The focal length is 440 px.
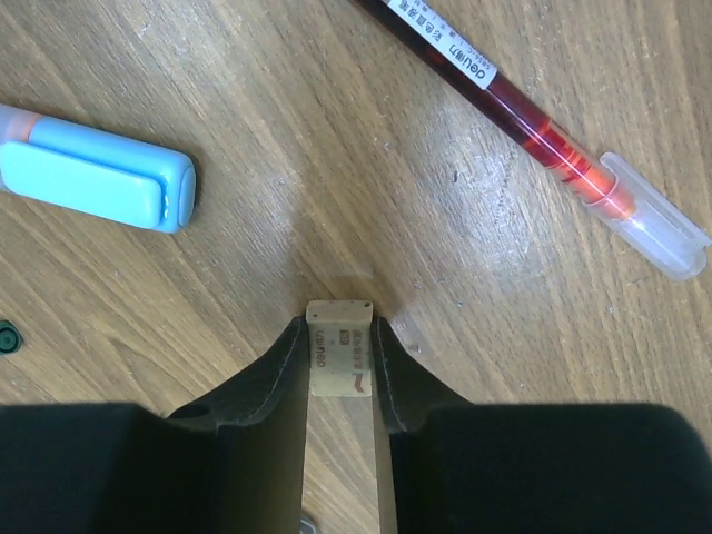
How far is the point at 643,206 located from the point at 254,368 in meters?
0.111

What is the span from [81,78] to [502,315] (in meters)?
0.144

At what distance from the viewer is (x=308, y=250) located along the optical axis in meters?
0.139

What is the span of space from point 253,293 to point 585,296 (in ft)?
0.363

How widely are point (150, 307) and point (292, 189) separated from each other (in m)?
0.069

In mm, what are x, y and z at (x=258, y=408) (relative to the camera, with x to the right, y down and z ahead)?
(-17, 24, 76)

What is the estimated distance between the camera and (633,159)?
12.1cm

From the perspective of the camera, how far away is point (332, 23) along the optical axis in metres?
0.107

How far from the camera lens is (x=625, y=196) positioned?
0.116 meters

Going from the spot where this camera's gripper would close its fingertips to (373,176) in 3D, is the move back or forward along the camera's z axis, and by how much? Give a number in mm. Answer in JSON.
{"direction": "back", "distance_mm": 23}

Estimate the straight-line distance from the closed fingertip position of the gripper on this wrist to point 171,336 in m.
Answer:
0.063

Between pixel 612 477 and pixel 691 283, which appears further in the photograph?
pixel 691 283

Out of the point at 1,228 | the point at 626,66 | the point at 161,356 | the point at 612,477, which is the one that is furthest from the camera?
the point at 161,356

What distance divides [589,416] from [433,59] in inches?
3.65

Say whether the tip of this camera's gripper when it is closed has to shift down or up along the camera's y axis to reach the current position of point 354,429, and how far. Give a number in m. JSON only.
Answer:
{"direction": "down", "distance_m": 0.046}

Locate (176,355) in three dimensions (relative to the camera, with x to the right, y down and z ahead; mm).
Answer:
(-68, 32, 163)

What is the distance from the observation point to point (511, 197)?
0.418ft

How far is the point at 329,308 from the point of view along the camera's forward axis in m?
0.141

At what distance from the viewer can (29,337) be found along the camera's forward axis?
16.1 cm

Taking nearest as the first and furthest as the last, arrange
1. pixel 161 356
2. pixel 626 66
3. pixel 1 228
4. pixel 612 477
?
pixel 612 477, pixel 626 66, pixel 1 228, pixel 161 356

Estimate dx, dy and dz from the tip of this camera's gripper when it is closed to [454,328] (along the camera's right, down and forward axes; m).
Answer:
(0.039, 0.001, 0.003)

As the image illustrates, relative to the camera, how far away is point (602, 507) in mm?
29

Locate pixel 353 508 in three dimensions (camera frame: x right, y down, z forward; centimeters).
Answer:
(-0.3, 11.4, 20.7)

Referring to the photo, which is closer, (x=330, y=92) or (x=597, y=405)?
(x=597, y=405)

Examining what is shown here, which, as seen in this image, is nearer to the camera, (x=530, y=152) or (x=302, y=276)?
(x=530, y=152)

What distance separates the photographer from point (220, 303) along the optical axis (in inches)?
5.91

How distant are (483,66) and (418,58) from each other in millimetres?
17
